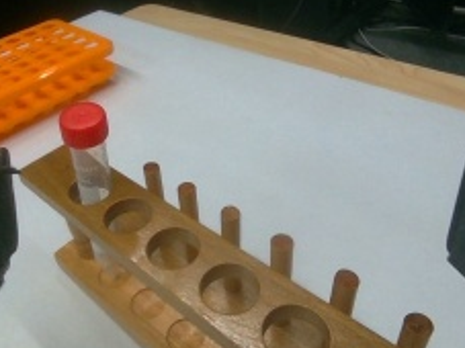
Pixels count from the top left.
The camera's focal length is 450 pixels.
> What's the red cap seen at (82, 115)'s width?
2.0cm
> Checking: how far is the red cap seen at (82, 115) from my camera right now?
19.3cm
